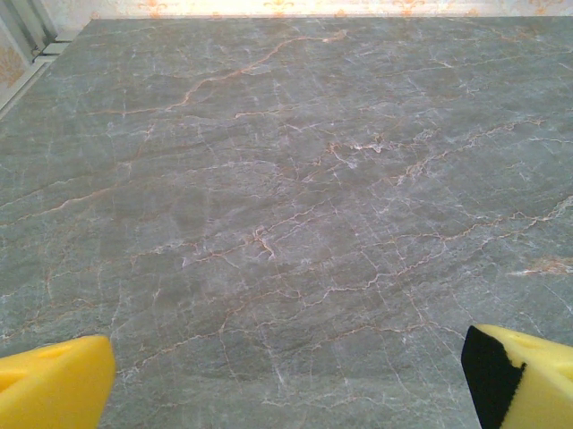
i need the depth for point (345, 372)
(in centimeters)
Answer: 16
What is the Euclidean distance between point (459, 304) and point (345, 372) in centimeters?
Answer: 7
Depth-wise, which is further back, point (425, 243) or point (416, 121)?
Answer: point (416, 121)
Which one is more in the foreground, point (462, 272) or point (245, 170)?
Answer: point (462, 272)
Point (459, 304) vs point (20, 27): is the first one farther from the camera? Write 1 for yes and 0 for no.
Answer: 0
